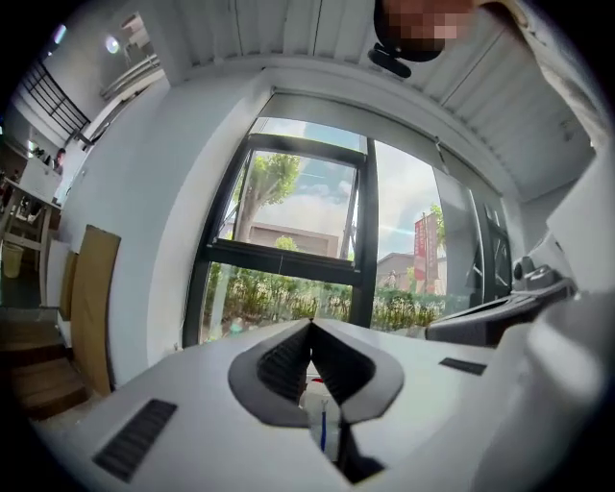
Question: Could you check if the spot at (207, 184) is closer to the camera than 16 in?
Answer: no

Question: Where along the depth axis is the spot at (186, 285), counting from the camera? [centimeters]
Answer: 59.1

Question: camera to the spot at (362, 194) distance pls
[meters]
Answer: 0.848

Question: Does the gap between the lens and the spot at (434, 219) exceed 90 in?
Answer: no

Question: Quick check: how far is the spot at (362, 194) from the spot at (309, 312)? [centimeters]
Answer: 79.3

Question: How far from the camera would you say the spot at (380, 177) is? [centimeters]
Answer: 90.5

